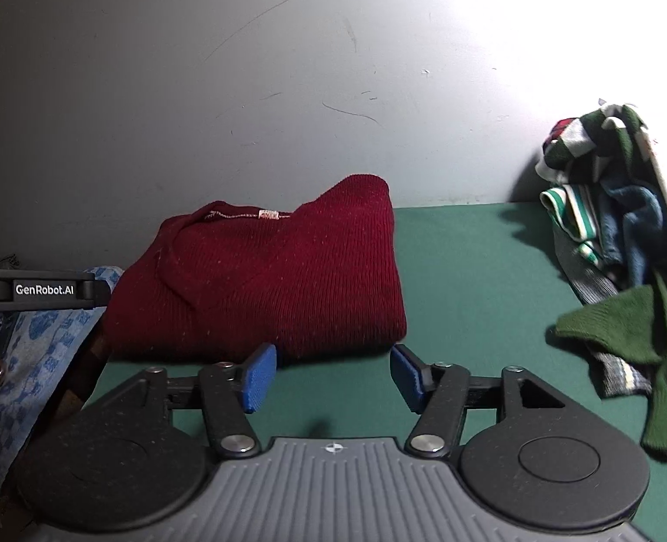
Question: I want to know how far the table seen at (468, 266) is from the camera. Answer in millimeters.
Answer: 308

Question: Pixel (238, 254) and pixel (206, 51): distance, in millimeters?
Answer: 253

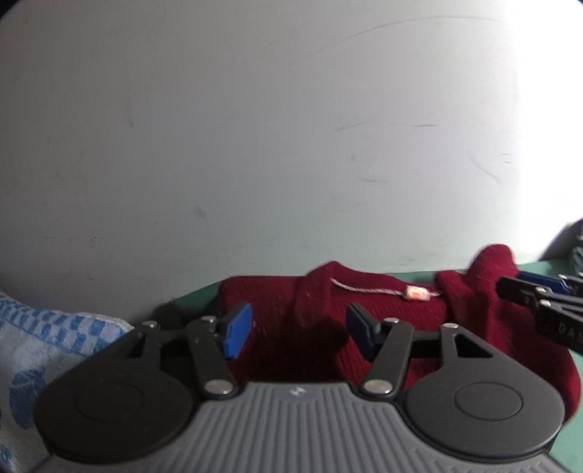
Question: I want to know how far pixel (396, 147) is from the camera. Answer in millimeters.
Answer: 211

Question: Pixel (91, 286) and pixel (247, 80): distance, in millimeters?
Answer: 323

